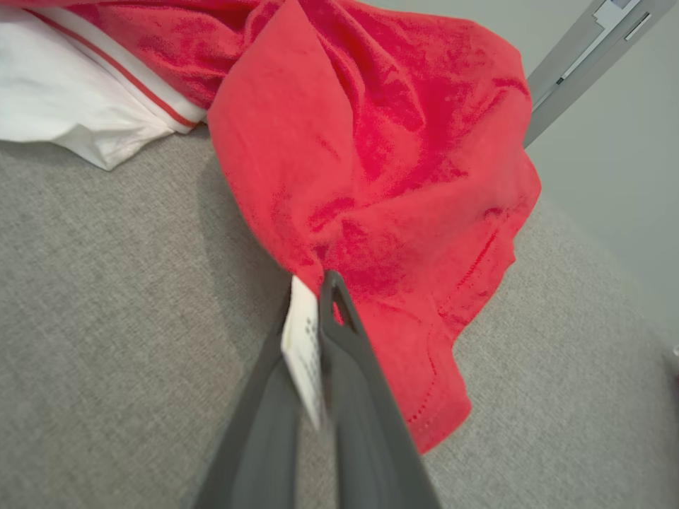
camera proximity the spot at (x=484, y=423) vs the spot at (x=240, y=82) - the spot at (x=240, y=82)
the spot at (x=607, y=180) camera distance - 55.7 centimeters
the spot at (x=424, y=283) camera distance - 14.3 centimeters
